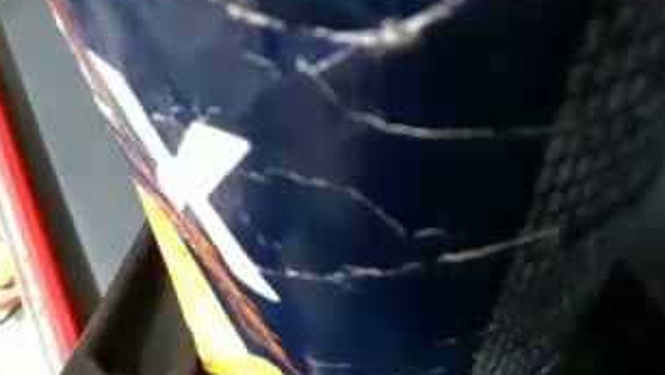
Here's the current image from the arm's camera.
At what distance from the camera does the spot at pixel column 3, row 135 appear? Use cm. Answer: 22.9 cm
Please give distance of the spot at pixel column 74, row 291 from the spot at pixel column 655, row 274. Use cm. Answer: 16.0 cm
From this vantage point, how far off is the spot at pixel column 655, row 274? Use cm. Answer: 19.2 cm
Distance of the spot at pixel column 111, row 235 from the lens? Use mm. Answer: 206 mm
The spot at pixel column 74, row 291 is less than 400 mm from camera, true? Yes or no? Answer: yes
